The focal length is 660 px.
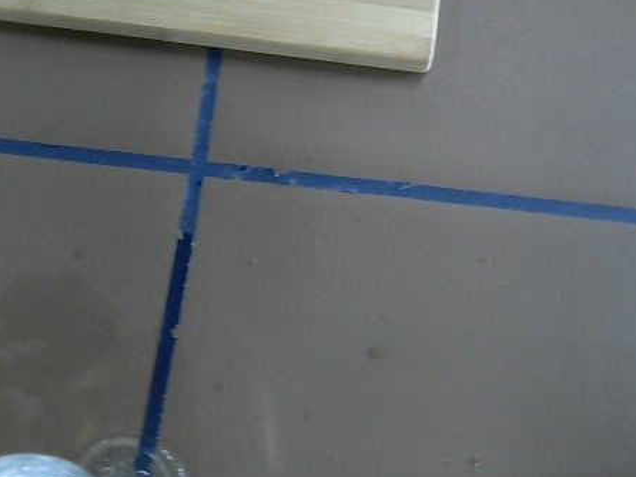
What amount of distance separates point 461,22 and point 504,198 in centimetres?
12.6

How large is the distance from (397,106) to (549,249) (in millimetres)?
135

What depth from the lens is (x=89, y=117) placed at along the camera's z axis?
0.43 meters

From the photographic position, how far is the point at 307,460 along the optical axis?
0.39 meters

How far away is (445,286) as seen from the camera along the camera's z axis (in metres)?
0.41

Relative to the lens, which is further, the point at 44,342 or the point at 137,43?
the point at 137,43

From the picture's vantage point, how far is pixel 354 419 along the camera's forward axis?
39.4 centimetres

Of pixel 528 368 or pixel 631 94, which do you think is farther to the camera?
pixel 631 94

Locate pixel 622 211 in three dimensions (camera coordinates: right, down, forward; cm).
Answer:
(19.6, -1.7, 41.7)

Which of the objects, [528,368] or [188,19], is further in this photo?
[188,19]

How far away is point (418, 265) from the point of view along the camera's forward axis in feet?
1.35

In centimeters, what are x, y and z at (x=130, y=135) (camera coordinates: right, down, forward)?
(-12.1, -6.6, 42.7)

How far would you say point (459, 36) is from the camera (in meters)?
0.44

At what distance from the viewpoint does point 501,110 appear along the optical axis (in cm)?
43.0

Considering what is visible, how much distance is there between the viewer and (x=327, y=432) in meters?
0.39

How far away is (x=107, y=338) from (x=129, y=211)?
0.08 metres

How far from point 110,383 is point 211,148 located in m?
0.16

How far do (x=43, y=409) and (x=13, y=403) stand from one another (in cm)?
1.8

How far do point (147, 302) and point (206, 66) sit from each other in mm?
159

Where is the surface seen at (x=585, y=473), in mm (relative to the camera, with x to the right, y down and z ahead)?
(158, 139, 387)

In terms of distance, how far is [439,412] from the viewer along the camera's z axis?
0.39 m
